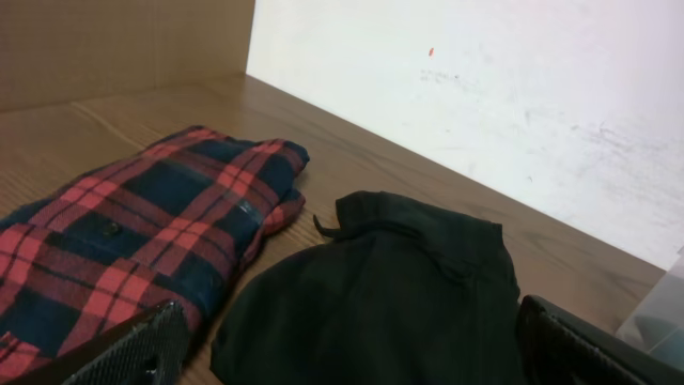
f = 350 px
Tell me which way, left or right, the TCP should go for the red plaid shirt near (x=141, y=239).
Left.
what sideways move puts the gripper in line with the teal garment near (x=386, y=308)?
Right: 3.1 cm.
Along the line the hand is pointing, how far ahead of the fingertips does the teal garment lie?
11.8 cm.
